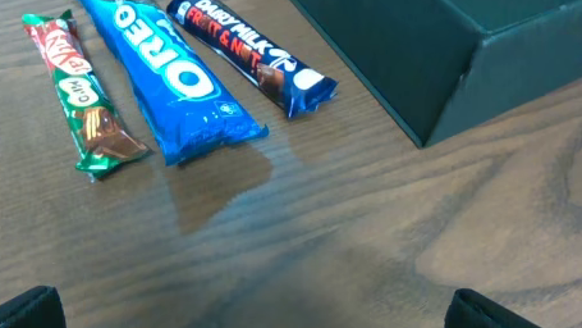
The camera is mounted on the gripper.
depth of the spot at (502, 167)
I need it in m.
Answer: 0.244 meters
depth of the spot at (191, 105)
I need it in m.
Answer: 0.211 meters
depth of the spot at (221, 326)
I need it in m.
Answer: 0.186 meters
